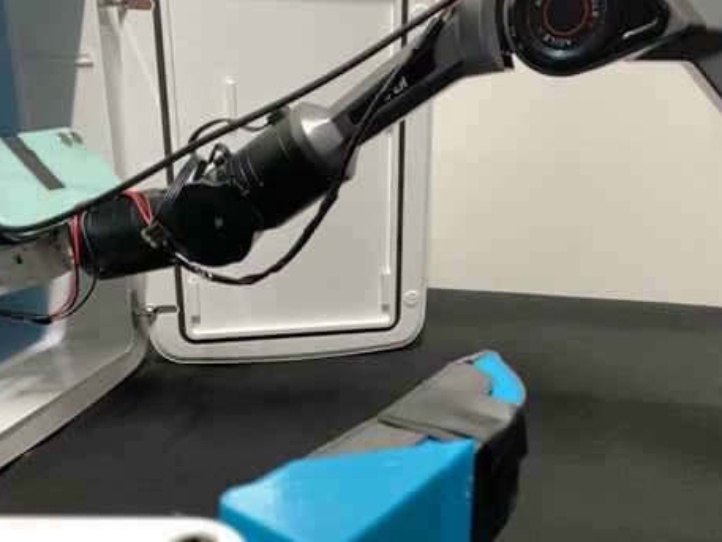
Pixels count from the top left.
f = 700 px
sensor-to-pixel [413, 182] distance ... 0.653 m.
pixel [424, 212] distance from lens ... 0.665 m.
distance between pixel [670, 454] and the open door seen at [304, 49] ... 0.432 m.
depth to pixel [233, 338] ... 0.655 m.
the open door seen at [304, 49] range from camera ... 0.607 m.
